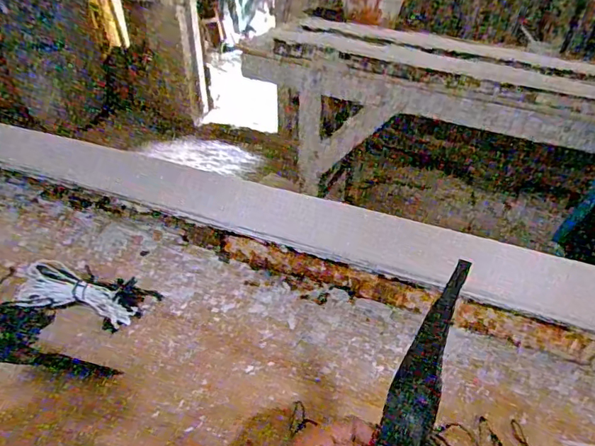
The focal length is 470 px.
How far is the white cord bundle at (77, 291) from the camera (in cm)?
56.8
